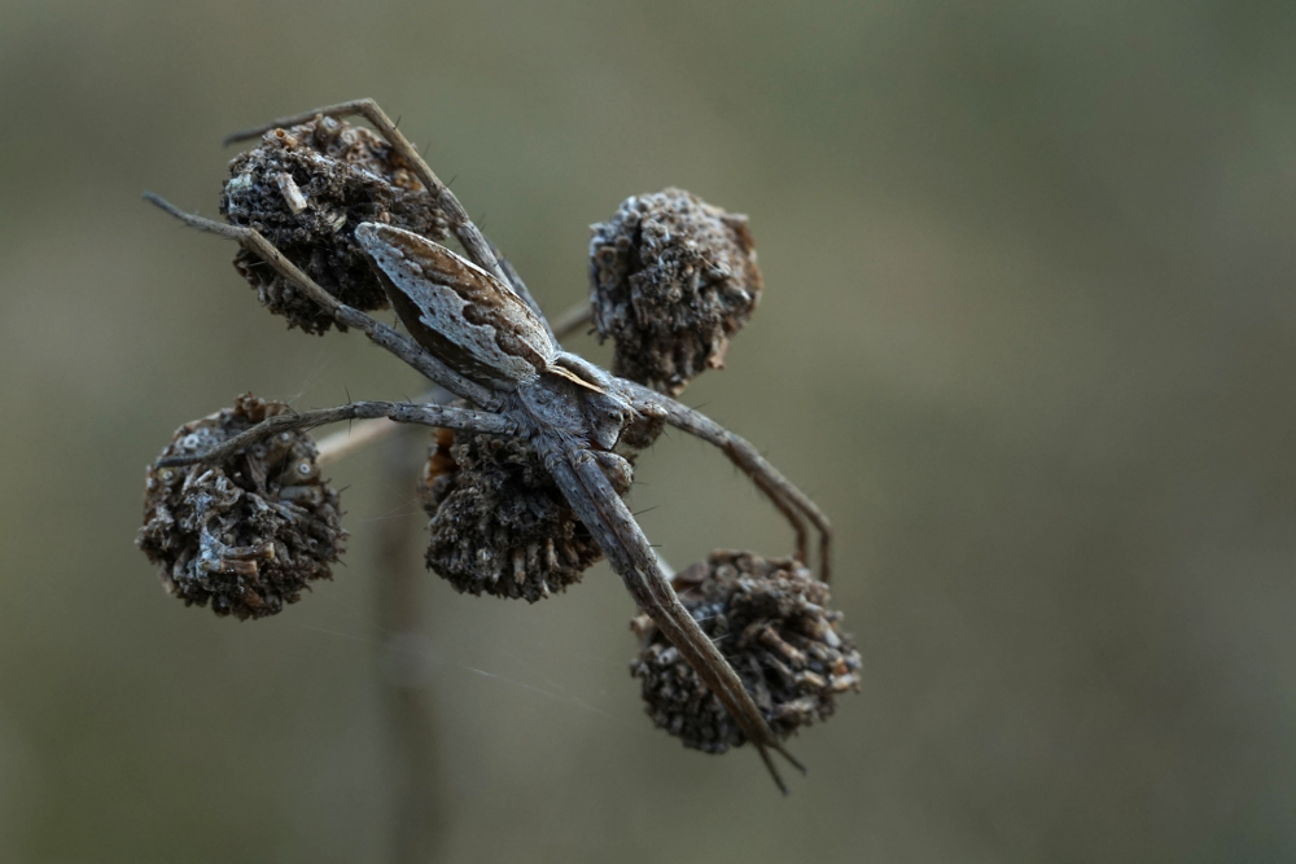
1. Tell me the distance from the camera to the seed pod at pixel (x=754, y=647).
About 4.3 centimetres.
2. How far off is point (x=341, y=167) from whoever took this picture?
About 4.0 centimetres.
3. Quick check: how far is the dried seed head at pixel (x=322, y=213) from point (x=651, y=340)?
About 1.3 centimetres.
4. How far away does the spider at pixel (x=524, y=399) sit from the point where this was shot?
About 4.6 centimetres.
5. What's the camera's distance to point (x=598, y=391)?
About 4.6 centimetres.
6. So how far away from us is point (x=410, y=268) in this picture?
About 4.2 centimetres.
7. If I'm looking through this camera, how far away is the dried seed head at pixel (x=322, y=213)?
About 3.9 centimetres.
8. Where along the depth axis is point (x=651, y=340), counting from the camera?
About 4.3 centimetres.
